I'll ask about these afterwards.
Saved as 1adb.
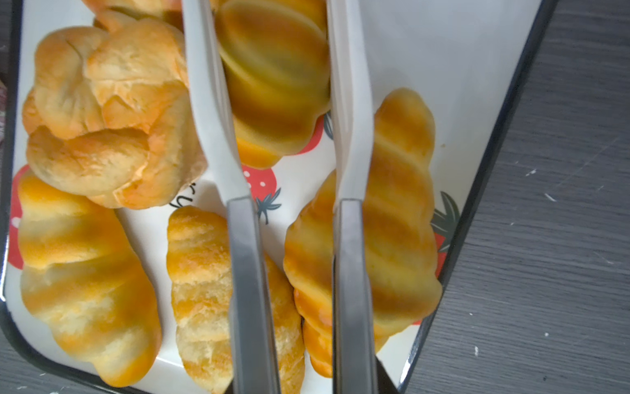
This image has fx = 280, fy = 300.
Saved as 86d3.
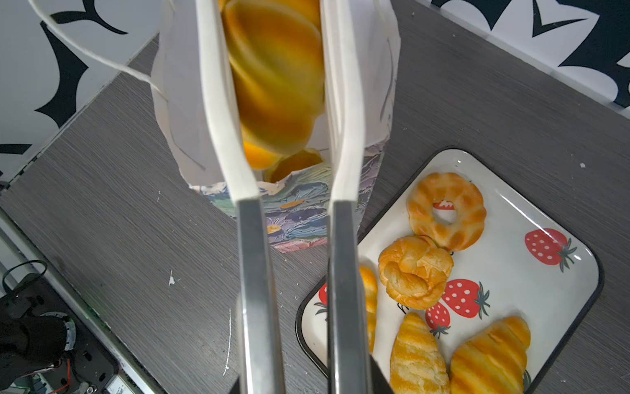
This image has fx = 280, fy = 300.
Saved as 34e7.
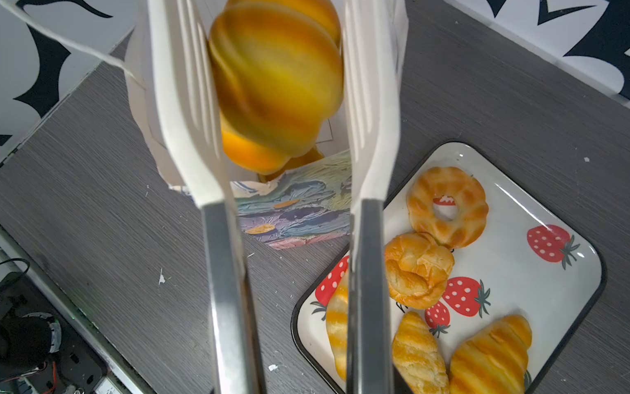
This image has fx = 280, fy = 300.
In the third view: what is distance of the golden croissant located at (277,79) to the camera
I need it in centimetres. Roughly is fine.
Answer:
10
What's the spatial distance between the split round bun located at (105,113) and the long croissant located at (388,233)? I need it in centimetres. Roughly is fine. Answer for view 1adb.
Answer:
14
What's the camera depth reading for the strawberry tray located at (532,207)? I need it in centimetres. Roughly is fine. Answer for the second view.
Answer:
39
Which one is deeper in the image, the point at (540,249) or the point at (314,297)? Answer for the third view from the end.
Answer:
point at (540,249)
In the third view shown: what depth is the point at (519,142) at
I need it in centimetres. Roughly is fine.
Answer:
41
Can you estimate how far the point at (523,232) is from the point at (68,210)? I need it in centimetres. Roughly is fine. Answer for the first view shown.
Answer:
26
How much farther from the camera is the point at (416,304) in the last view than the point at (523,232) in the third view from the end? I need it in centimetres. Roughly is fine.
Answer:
16
